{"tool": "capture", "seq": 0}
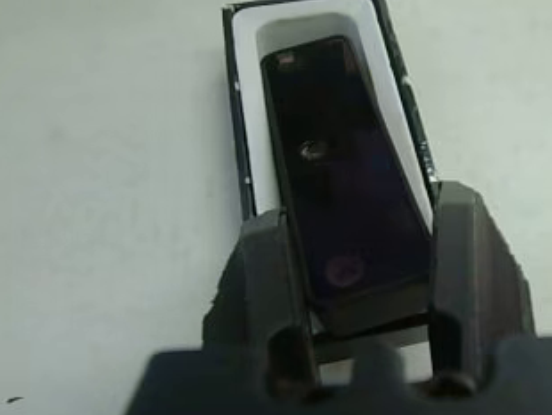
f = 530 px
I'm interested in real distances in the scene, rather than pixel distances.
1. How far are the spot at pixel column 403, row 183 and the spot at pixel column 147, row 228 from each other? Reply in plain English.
I get 74 mm.
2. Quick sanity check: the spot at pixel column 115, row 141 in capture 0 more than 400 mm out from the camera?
No.
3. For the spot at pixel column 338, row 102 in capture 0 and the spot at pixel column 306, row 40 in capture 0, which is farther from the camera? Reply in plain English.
My answer is the spot at pixel column 306, row 40 in capture 0.
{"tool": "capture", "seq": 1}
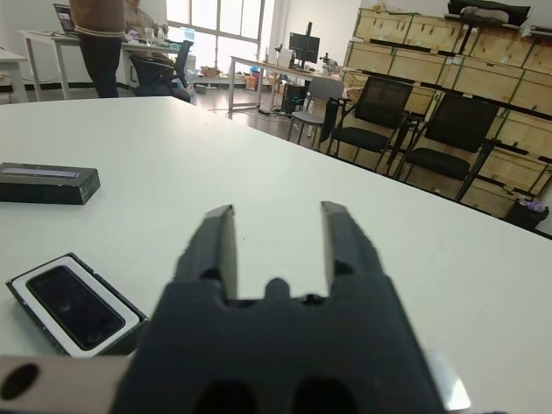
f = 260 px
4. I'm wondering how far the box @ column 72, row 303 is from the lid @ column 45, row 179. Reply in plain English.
Around 205 mm, point to point.
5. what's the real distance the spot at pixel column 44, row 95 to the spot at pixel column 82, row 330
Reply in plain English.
Approximately 4100 mm.
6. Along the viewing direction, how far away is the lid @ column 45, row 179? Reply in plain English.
313 mm, roughly.
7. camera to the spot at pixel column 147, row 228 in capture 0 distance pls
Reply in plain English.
158 mm or so.
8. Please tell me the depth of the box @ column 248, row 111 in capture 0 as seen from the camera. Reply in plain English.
About 144 mm.
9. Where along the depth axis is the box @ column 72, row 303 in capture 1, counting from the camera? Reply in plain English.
That's 186 mm.
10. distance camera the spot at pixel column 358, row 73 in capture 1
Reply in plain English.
Approximately 2789 mm.
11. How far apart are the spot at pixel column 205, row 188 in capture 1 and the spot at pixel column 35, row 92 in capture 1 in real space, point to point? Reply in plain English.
Estimated: 3865 mm.
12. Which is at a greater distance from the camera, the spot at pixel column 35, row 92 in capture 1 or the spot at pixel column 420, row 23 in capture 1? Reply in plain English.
The spot at pixel column 35, row 92 in capture 1, I'd say.
